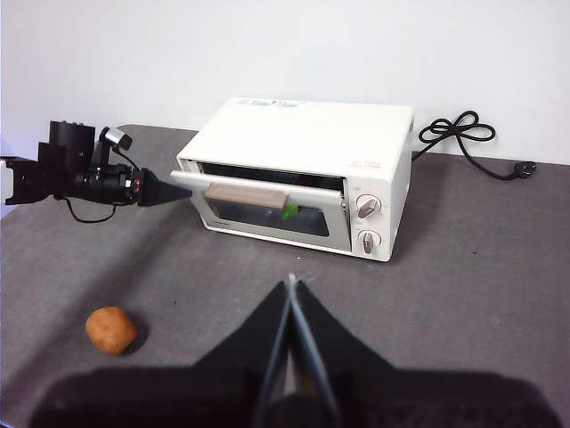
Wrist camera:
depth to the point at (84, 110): 1244 millimetres
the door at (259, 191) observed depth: 636 millimetres
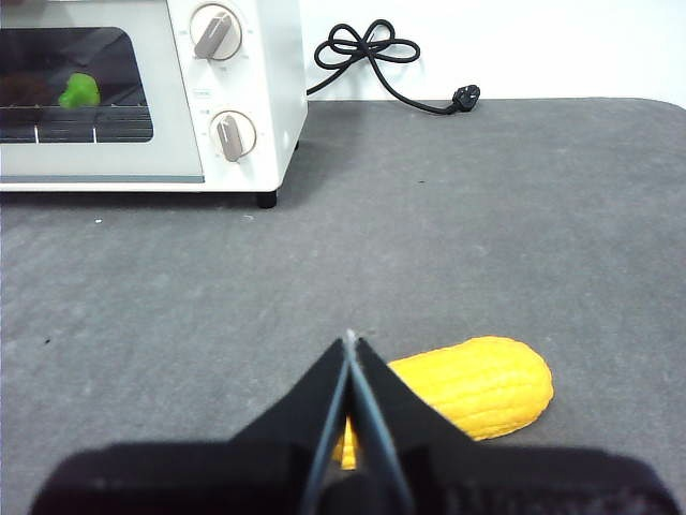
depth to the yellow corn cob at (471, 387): 224 millimetres
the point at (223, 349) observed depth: 300 millimetres
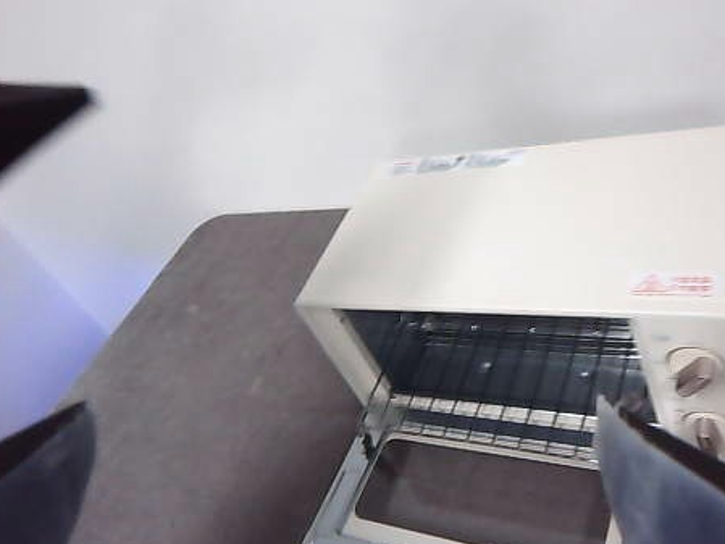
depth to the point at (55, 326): 1712 millimetres
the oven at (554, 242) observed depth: 570 millimetres
